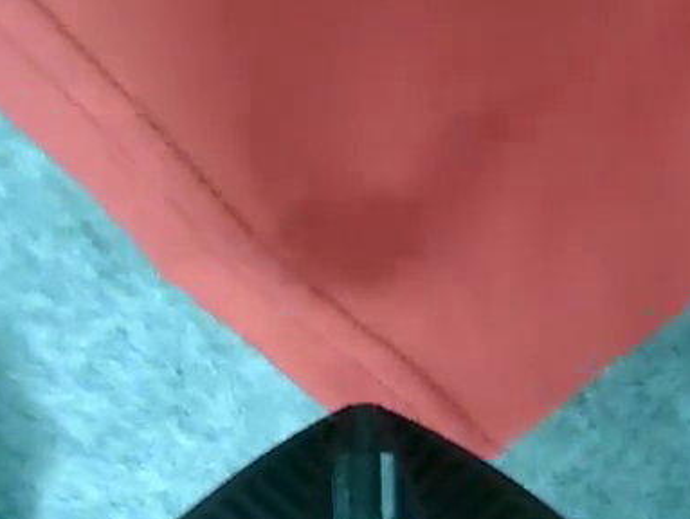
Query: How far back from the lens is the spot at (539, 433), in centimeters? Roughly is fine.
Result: Around 17 centimeters.
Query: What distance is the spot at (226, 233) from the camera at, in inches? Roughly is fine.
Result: Estimated at 6 inches.
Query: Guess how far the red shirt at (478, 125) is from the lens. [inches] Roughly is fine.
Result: The camera is 5 inches from the red shirt at (478, 125).
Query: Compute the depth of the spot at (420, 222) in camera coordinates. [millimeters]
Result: That's 141 millimeters.
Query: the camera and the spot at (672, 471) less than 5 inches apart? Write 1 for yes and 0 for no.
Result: 0
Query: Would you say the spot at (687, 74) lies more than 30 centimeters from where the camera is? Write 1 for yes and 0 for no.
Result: 0
